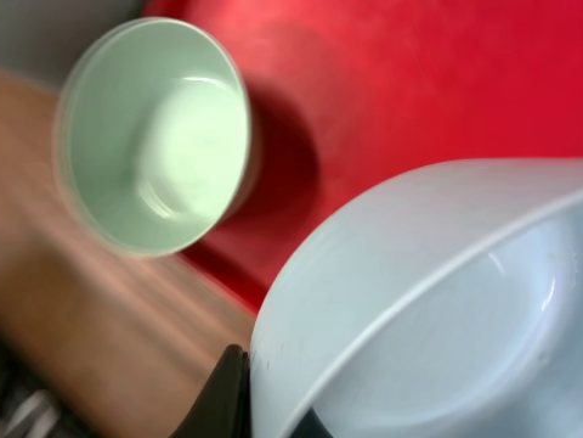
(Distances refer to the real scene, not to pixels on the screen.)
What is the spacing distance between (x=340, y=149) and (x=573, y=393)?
5.44 inches

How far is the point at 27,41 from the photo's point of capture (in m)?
0.204

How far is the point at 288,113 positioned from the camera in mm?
219

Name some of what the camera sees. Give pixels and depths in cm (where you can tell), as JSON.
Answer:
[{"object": "flat red serving tray", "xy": [414, 73], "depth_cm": 19.9}, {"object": "pale blue-white round plastic bowl", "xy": [450, 318]}, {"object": "small pale green bowl", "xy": [158, 145], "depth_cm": 24.2}]

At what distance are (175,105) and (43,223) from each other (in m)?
0.145

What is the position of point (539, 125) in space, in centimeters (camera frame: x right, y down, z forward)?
(11.0, -4.1, 18.6)

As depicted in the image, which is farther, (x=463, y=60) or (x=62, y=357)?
(x=62, y=357)

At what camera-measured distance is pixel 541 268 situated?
0.115 m

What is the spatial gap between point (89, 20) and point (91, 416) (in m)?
0.271

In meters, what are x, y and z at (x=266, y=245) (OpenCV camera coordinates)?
(-0.015, 0.015, 0.226)

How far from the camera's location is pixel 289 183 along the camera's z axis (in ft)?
0.723

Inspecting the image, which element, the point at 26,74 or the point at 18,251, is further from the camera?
the point at 18,251

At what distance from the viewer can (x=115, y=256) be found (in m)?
0.261

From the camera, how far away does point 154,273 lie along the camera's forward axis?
25.2 centimetres

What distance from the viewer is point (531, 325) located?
0.118 meters

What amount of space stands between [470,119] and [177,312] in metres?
0.197

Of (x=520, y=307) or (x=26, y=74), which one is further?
(x=26, y=74)

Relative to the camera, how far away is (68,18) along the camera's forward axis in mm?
216
